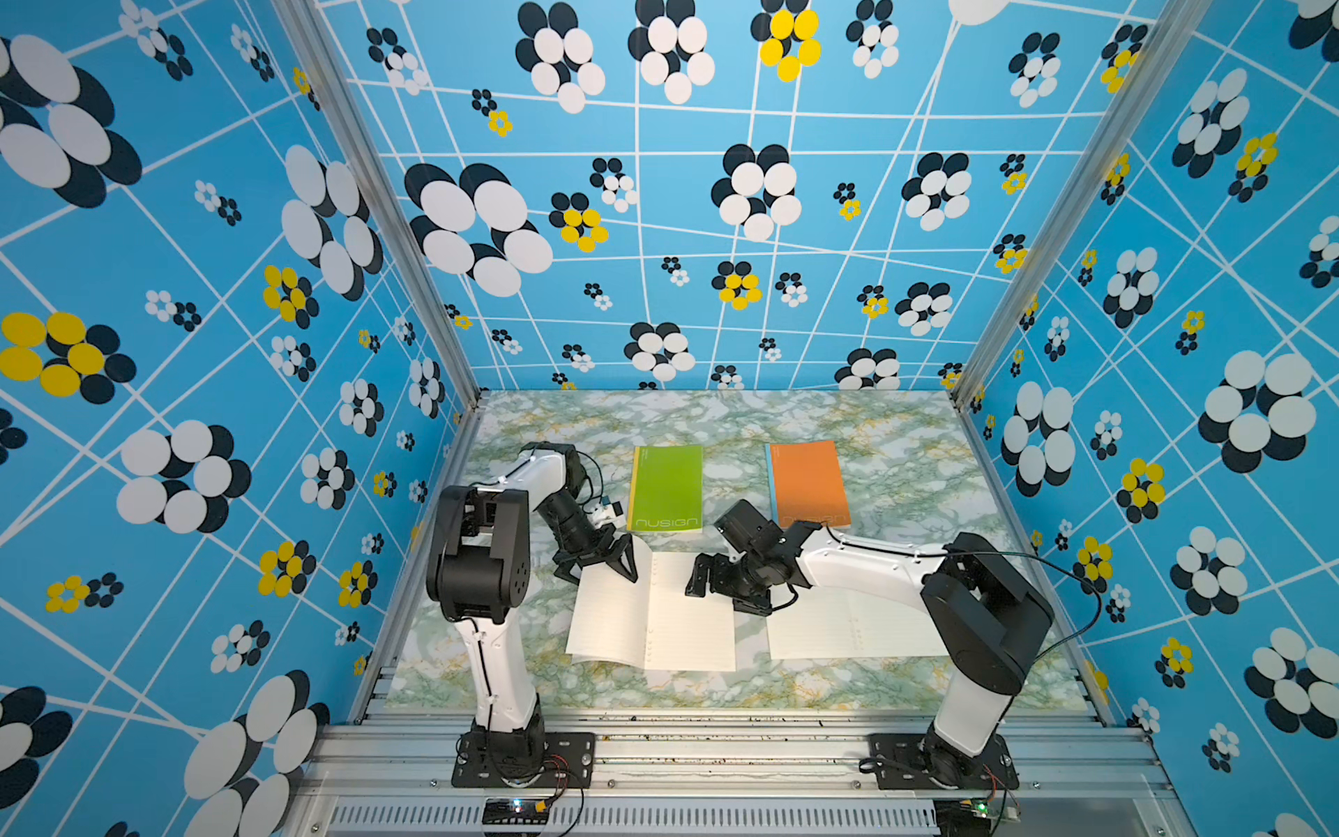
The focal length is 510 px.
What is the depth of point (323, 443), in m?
0.776
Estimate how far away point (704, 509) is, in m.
1.025
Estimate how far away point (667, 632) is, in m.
0.874
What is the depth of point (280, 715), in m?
0.716
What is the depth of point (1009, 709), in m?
0.565
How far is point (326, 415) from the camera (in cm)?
79.0
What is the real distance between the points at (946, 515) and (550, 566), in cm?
77.7
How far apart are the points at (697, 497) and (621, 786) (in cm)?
49.9
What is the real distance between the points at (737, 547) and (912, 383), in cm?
75.8
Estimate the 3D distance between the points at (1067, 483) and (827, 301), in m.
0.564
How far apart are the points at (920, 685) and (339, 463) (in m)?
0.985
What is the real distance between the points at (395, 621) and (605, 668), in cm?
41.5
